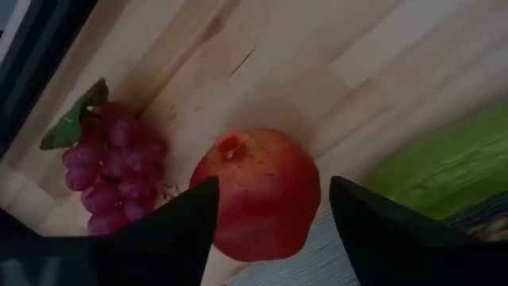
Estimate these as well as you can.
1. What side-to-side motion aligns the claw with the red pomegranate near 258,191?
left 9 mm
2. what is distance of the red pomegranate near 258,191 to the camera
117 mm
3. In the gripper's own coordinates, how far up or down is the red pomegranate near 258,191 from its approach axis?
down 4 mm
